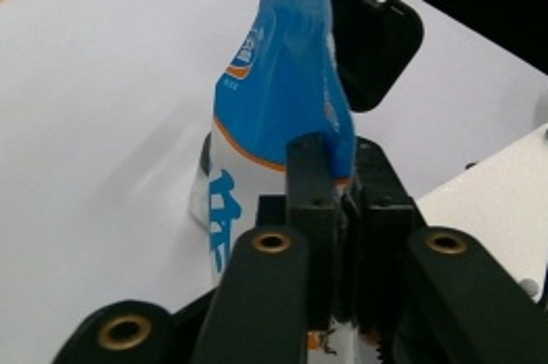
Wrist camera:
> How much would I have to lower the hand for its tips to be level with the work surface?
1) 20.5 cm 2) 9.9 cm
1
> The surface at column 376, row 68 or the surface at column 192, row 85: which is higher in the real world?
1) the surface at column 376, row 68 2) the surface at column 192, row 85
1
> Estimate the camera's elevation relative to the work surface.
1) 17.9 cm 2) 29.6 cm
2
